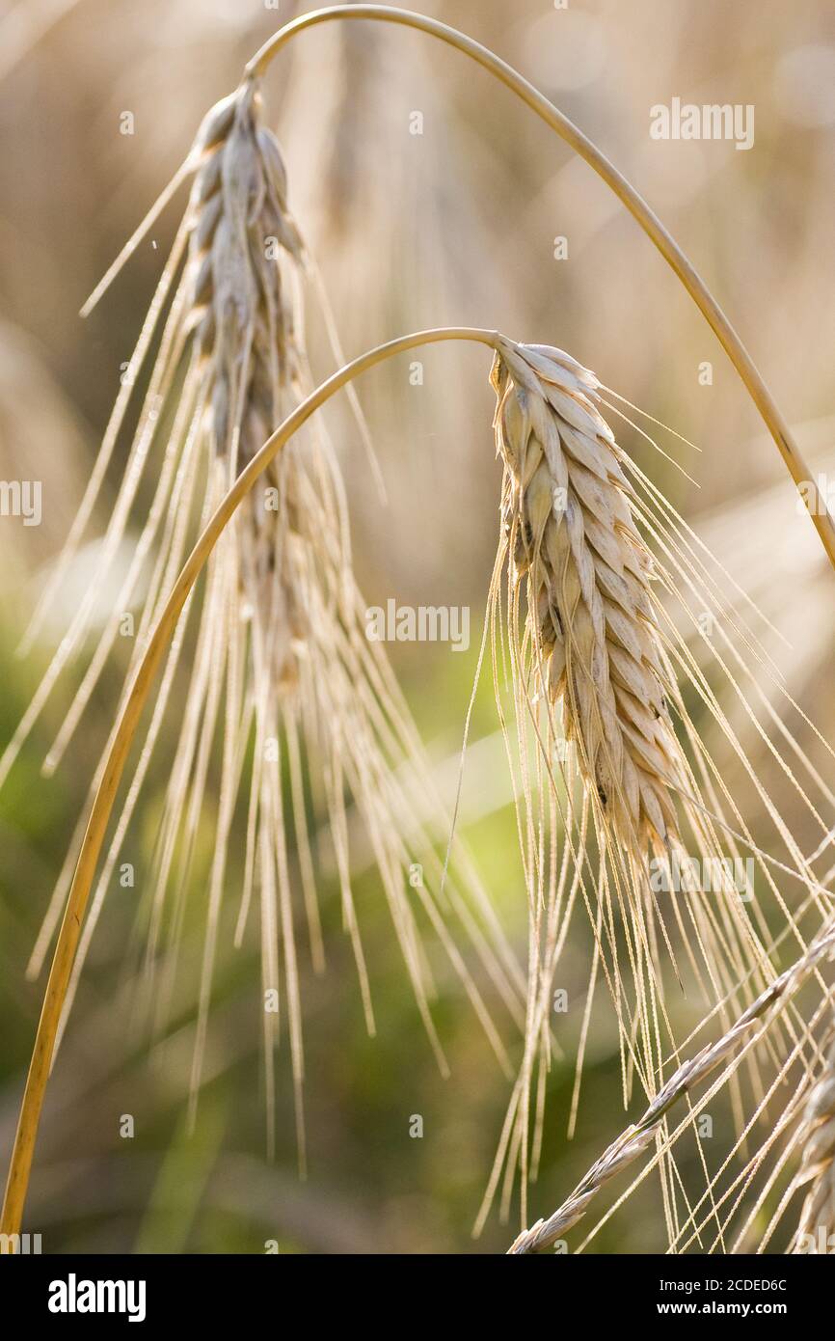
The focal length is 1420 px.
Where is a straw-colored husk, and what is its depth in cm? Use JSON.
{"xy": [586, 588], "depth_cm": 19.7}
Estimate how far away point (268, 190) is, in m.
0.22
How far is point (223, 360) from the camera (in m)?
0.23
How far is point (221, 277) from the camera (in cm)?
22.4
